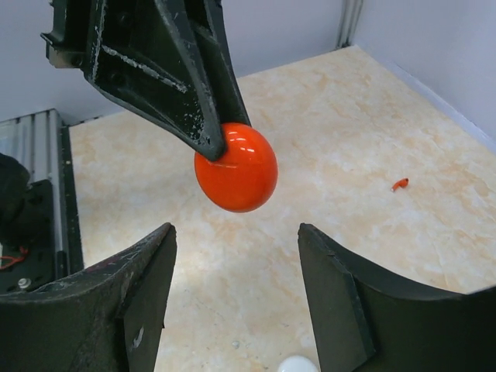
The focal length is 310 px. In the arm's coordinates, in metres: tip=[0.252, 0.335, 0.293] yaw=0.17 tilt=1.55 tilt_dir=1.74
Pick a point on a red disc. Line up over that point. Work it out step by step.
Red disc: at (240, 181)
Going straight down, the gripper lands at: (245, 348)
Offset right in the picture ≈ 0.001 m
Offset up in the picture ≈ 0.021 m
Picture right, in the arm's axes = (cos(yaw), sin(yaw)) = (cos(0.17), sin(0.17)) = (0.986, 0.169)
Picture up, in the arm's axes = (-sin(yaw), cos(yaw)) = (-0.169, 0.986)
Move = offset right × picture right + offset up × picture up = 0.001 × (0.986, 0.169) + 0.021 × (-0.169, 0.986) = (-0.003, 0.021) m
Goal = tip + move = (0.252, 0.335) + (-0.003, 0.021) = (0.249, 0.356) m
Distance to move = √((-0.003)² + 0.021²) = 0.021 m
Already lined up (within 0.02 m)? 0.021 ≥ 0.02, so no
